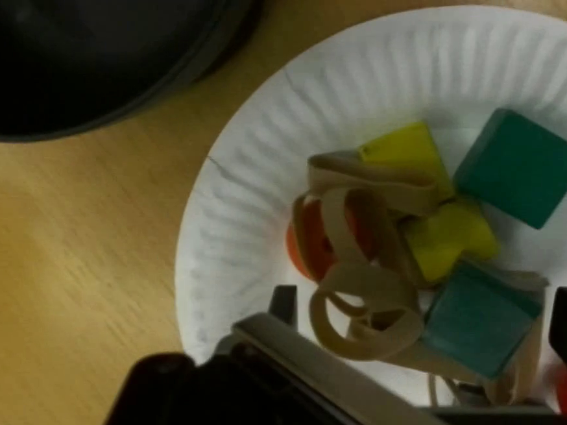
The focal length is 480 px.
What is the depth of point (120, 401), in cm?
9.2
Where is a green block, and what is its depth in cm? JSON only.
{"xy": [523, 171], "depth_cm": 16.9}
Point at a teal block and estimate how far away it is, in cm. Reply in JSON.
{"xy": [483, 320], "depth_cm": 16.5}
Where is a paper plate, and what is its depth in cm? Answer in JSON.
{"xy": [477, 59], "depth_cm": 18.2}
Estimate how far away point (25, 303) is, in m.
0.231
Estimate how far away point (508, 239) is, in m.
0.198
